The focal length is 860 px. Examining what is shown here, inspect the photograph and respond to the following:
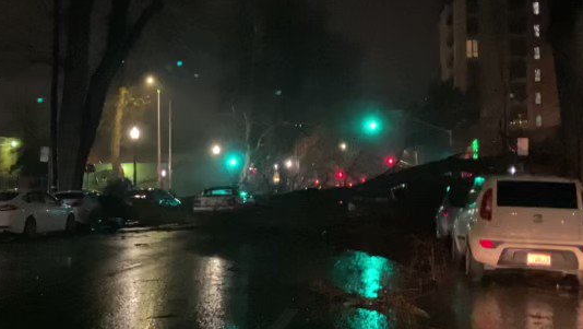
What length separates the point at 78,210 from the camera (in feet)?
89.9

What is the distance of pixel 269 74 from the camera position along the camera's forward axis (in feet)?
167

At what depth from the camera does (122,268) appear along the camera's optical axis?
1536 cm

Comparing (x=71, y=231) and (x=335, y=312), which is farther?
(x=71, y=231)

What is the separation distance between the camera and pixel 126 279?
1372 cm

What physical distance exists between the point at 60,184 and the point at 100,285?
66.9ft

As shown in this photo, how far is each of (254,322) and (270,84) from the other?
41965 mm

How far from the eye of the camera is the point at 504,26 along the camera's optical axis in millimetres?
75087

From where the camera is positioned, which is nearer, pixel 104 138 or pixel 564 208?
pixel 564 208

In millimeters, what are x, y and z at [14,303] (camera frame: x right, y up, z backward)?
(-3634, -1829, -11071)

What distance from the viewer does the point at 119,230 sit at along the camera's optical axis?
93.8 ft

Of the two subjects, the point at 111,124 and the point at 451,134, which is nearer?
the point at 111,124

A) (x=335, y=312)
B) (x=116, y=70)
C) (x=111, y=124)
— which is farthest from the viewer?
(x=111, y=124)

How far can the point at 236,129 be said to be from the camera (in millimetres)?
55028

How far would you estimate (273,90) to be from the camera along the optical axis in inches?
2044

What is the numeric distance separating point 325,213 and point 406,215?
835 cm

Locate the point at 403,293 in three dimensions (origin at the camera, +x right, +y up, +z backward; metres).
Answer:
(1.58, -1.84, -12.55)

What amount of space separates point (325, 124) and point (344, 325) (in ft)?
157

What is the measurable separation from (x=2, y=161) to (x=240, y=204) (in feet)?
60.7

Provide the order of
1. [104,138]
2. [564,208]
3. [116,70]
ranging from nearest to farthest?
[564,208] < [116,70] < [104,138]

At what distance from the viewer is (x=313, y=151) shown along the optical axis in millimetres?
72183

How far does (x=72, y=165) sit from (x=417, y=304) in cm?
2344

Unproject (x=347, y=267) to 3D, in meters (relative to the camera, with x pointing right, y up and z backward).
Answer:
(1.04, -1.91, -16.30)
